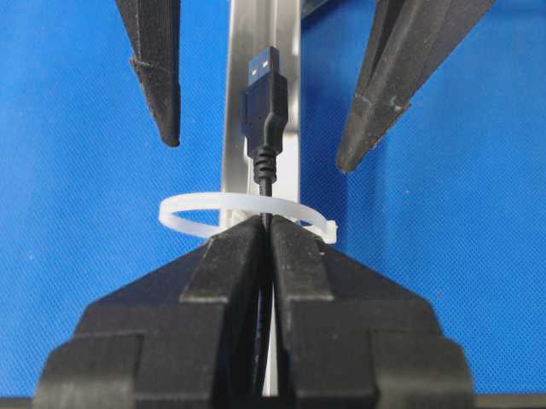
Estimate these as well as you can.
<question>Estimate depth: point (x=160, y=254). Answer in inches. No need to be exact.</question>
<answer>Approx. 9 inches</answer>
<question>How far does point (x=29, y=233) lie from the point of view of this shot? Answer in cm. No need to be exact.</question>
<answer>Approx. 22 centimetres</answer>
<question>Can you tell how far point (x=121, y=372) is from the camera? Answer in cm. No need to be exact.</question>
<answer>Approx. 7 centimetres</answer>
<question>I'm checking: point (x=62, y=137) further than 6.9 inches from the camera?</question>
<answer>Yes</answer>
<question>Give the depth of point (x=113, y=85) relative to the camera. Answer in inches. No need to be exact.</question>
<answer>Approx. 10 inches</answer>
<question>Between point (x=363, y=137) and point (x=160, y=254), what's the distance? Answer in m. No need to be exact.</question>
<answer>Approx. 0.12 metres</answer>
